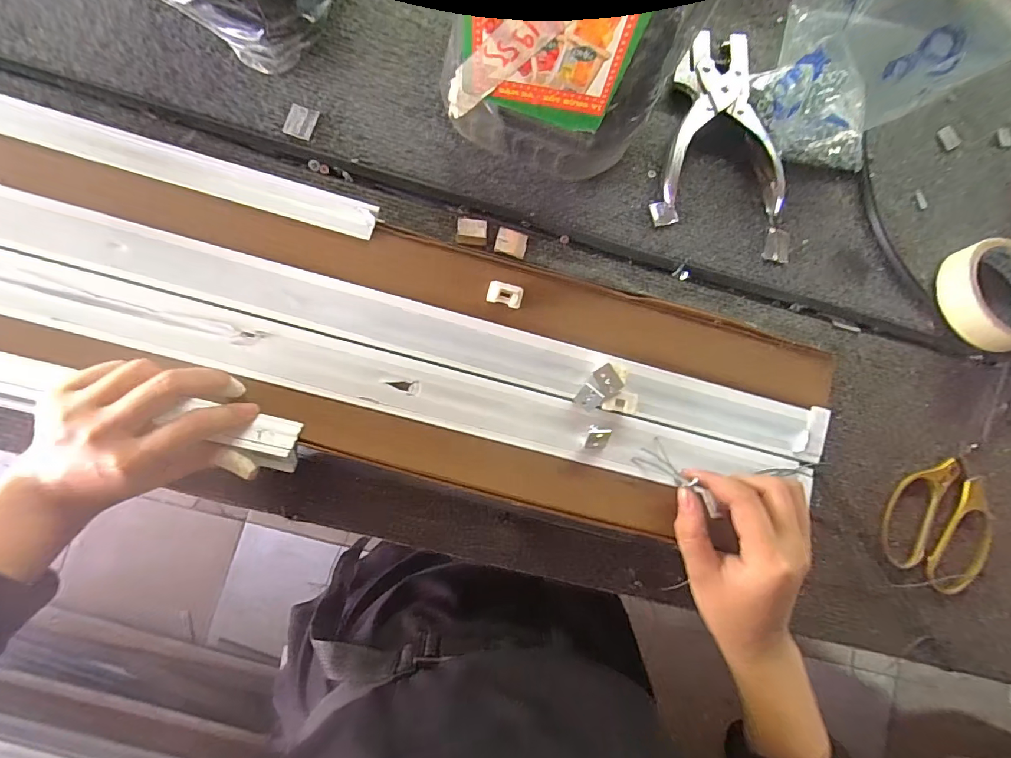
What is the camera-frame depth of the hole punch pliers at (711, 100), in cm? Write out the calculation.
Edge pixels: (708, 30), (672, 225)
Actual span across the line of sight ≈ 16.1 cm
Span in pixels = √((708 − 672)² + (225 − 30)²) = 198 px
Focal length ≈ 450 px
Distance from the camera = focal length × actual span / span in pixels = 450 × 16.1 / 198 = 36.6 cm
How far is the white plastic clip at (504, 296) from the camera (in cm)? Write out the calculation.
Edge pixels: (487, 289), (522, 298)
Actual span across the line of sight ≈ 2.6 cm
Span in pixels = √((522 − 487)² + (298 − 289)²) = 36 px
Distance from the camera = focal length × actual span / span in pixels = 450 × 2.6 / 36 = 32.5 cm
